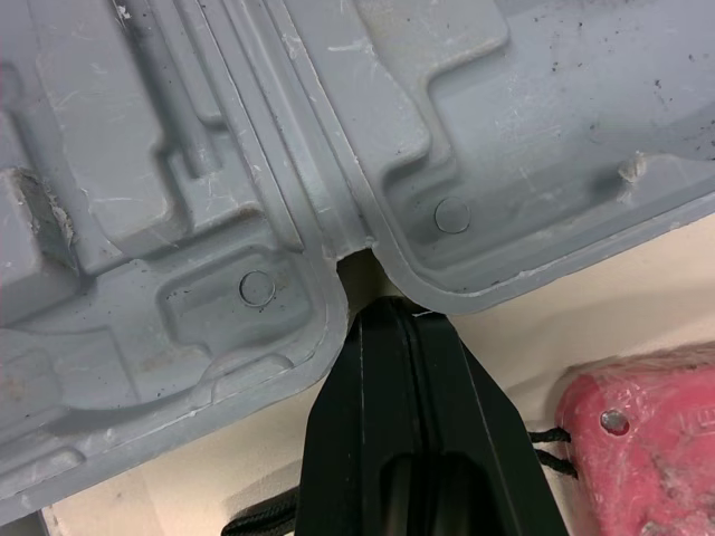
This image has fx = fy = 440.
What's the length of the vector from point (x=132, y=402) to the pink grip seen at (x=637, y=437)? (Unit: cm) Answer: Around 11cm.
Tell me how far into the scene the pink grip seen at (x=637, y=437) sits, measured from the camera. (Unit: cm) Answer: Around 9cm.
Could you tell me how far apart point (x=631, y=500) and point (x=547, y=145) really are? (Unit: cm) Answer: Around 8cm.
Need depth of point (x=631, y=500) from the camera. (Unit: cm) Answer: Around 9cm.
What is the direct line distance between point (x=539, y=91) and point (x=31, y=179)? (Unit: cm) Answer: Around 11cm.
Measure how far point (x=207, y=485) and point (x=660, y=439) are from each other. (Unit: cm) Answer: Around 10cm.
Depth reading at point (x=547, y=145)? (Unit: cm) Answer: Around 9cm.
